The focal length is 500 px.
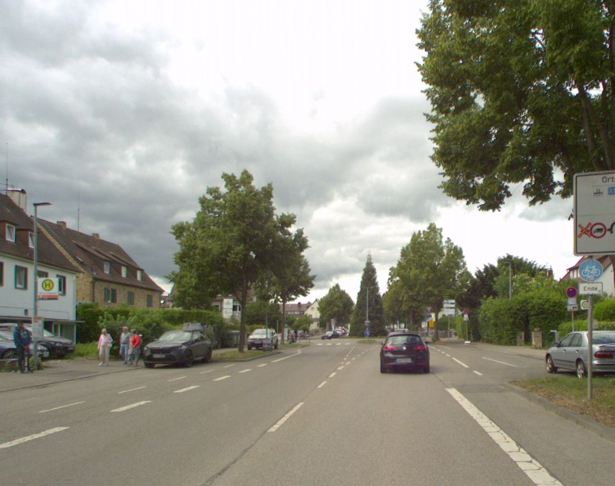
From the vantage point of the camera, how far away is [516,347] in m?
30.2

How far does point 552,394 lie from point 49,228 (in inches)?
2086

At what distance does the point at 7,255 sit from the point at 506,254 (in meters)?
38.1

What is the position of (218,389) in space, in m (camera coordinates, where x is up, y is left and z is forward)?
(-3.91, 2.33, 13.40)

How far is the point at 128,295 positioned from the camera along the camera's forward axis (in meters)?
56.8

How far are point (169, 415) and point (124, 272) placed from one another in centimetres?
5167

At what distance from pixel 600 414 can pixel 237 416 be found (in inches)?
240

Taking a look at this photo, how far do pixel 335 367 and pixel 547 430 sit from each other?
1334 centimetres

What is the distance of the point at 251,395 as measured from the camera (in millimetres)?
11851

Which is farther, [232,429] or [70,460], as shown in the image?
[232,429]

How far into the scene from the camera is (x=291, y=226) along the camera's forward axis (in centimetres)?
3164

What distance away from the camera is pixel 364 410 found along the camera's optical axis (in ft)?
29.1

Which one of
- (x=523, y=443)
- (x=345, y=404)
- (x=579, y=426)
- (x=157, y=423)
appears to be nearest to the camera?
(x=523, y=443)

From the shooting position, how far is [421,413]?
8.40 m

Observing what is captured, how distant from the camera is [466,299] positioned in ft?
147

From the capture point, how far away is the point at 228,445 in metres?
6.51

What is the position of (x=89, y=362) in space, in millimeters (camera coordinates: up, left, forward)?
(-5518, 9703, 23703)

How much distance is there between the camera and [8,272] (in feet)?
109

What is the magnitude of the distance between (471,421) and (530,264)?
4044 cm

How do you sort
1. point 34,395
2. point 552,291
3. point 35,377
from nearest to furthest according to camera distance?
1. point 34,395
2. point 35,377
3. point 552,291

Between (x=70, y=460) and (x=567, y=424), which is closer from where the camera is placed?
(x=70, y=460)

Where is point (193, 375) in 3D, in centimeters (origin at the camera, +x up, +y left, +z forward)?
(-479, 405, 1832)
